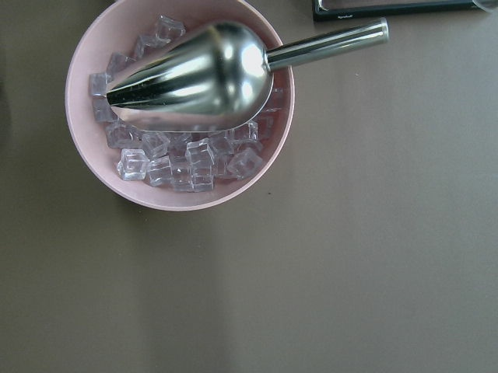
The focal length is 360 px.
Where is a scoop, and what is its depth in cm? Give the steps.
Location: (208, 83)
Edge pixels: (224, 21), (267, 98)
Apparent size = √((267 - 224)² + (98 - 21)²) = 88 px
True size ≈ 7.2 cm
Depth = focal length × true size / apparent size = 360 × 7.2 / 88 = 29.5 cm
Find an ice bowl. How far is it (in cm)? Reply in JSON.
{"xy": [128, 19], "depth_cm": 33.2}
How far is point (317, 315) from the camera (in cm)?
40.1
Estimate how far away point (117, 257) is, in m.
0.41
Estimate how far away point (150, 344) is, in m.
0.41
